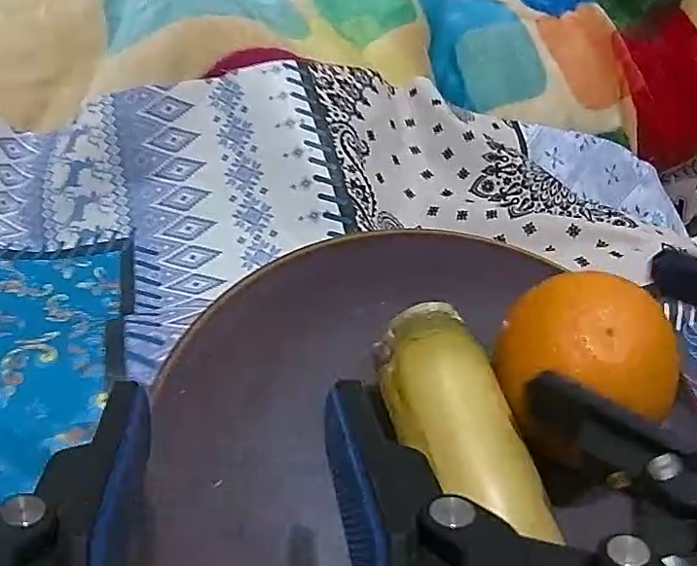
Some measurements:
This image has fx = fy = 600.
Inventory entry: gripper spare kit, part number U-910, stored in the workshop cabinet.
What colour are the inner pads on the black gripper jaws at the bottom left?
Blue
Measure the straight-line distance from the spot at x=378, y=336 to the spot at x=463, y=428. Reply in plain English.
Straight-line distance, the spot at x=378, y=336 to the spot at x=463, y=428: 5.4 centimeters.
how far away is the spot at x=463, y=428 from the camera in this shot
Answer in a sentence.
From the look of it, the spot at x=463, y=428 is 15.8 centimeters from the camera.
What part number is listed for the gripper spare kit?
U-910
What is the depth value of the spot at x=694, y=483? Answer in a sentence.
The spot at x=694, y=483 has a depth from the camera of 11.2 centimeters.
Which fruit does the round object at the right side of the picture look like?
An orange
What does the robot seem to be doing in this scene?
Handling food on a plate
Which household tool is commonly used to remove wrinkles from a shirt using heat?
An iron
